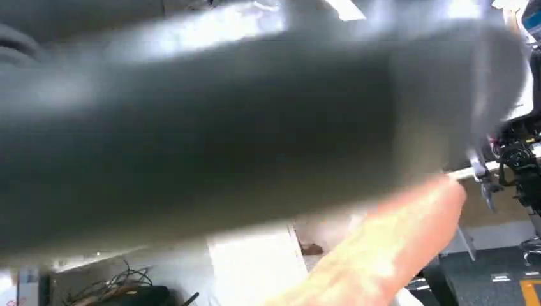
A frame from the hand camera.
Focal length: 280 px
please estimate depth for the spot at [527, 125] 58 in.
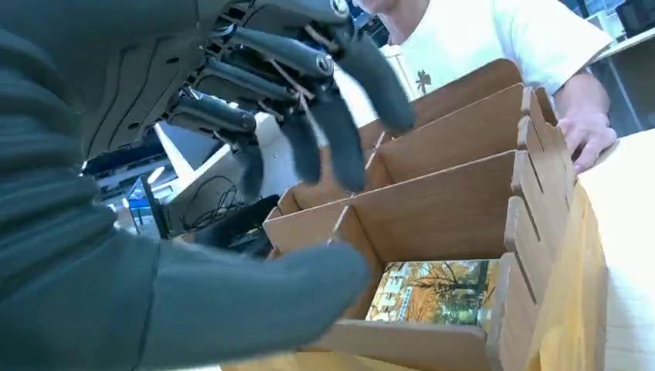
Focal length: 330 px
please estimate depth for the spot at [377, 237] 7 in.
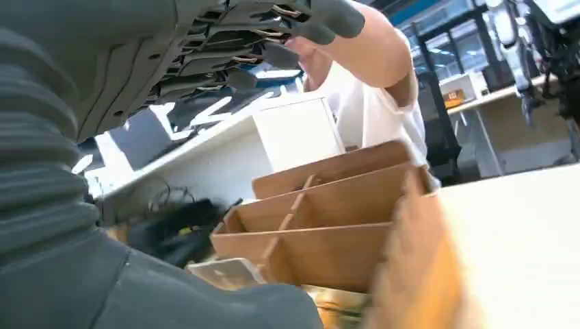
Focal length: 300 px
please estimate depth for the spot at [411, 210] 7 in.
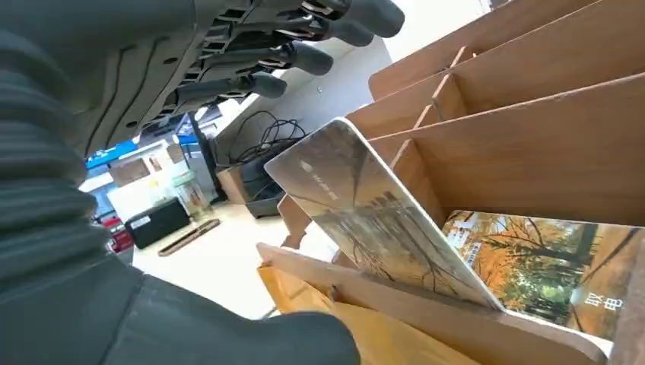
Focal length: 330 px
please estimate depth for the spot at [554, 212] 5 in.
